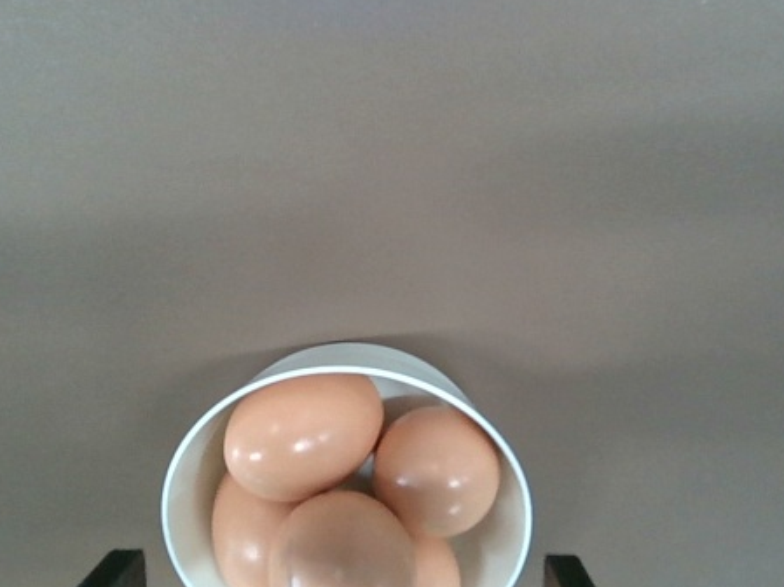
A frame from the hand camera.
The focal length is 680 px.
will need to grip the brown egg @ [299, 434], how wide is it
Report lengths in m. Answer in JSON.
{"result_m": 0.037}

What's the length of the vector from the bowl @ [489, 551] to the brown egg @ [299, 434], in m? Answer in JSON.
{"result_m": 0.083}

Work out how long the brown egg @ [299, 434] is. Report lengths in m. Answer in JSON.
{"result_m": 0.052}

